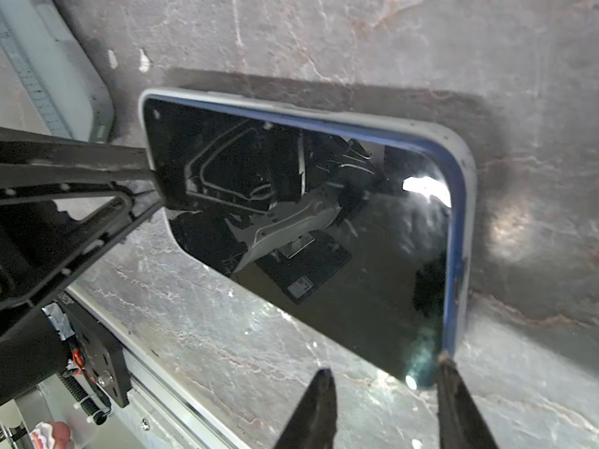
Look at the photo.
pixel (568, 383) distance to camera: 94 mm
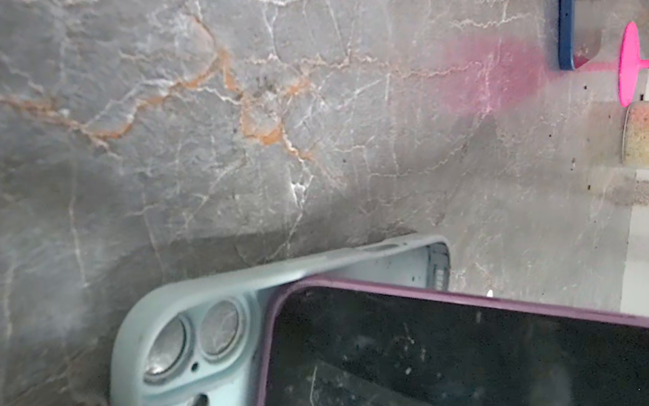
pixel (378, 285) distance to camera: 132 mm
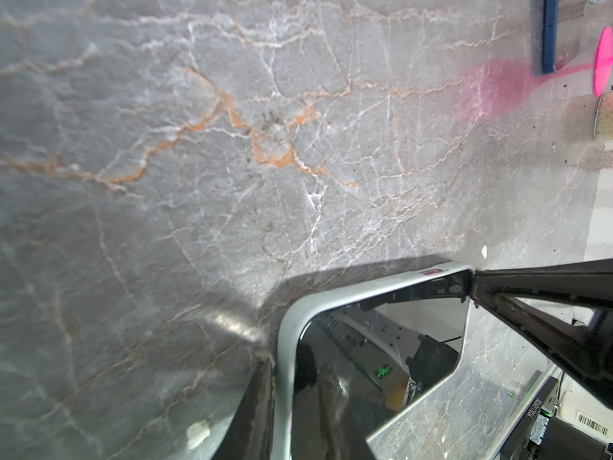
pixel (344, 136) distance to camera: 106 mm
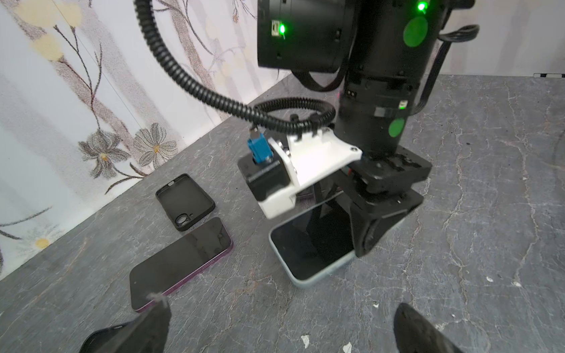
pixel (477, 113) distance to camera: 412 mm
